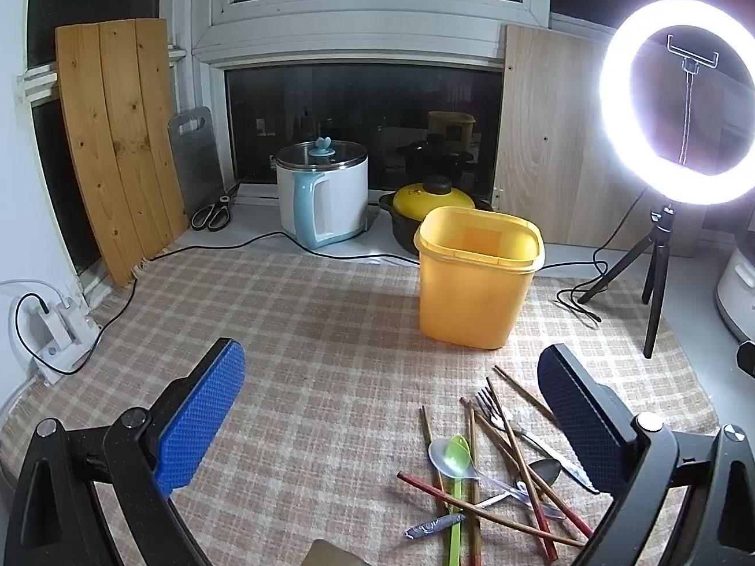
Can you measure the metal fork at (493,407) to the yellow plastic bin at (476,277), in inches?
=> 5.9 inches.
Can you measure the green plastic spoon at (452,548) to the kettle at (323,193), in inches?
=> 21.6 inches.
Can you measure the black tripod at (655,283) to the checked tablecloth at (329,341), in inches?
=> 18.6 inches.
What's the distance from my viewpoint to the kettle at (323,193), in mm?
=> 606 millimetres.
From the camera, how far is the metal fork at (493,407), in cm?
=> 35.8 centimetres.
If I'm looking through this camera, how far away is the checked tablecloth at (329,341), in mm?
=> 465 millimetres.
